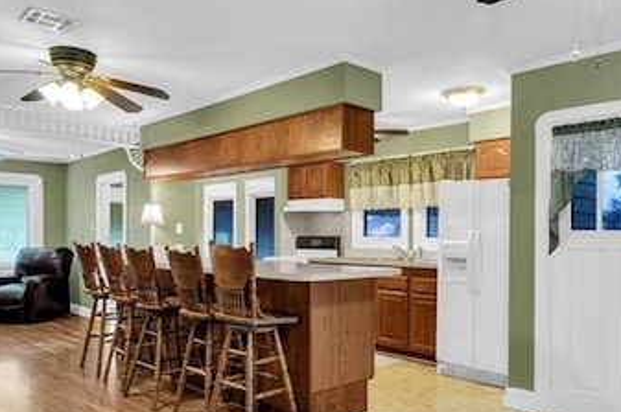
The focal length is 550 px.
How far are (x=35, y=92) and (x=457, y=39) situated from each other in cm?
303

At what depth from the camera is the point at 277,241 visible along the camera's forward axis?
20.8 feet

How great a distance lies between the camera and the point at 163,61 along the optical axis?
13.4ft

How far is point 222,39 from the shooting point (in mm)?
3583

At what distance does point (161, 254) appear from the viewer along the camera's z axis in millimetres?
5612

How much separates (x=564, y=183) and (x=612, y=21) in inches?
40.2

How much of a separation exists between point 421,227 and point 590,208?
2615 mm

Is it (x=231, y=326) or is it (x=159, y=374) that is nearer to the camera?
(x=231, y=326)

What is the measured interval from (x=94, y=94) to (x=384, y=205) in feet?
11.0

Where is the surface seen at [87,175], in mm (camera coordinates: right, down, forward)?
(-3365, -440, 8622)

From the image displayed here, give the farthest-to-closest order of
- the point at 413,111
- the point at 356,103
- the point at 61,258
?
the point at 61,258 → the point at 413,111 → the point at 356,103

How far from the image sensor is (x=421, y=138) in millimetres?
6149

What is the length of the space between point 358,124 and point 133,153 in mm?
4043

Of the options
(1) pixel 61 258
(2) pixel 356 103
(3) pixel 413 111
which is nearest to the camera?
(2) pixel 356 103

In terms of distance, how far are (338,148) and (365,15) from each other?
3.37 ft

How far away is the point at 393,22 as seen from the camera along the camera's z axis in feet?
10.6

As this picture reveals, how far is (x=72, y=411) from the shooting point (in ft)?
12.6

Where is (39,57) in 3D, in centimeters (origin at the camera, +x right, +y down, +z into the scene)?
(-184, -100, 395)

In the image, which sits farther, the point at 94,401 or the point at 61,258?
the point at 61,258

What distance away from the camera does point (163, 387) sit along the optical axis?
174 inches

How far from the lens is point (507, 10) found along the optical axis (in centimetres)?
299

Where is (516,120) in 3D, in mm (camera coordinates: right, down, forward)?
(1494, -613, 3886)

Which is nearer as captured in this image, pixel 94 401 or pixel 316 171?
pixel 94 401
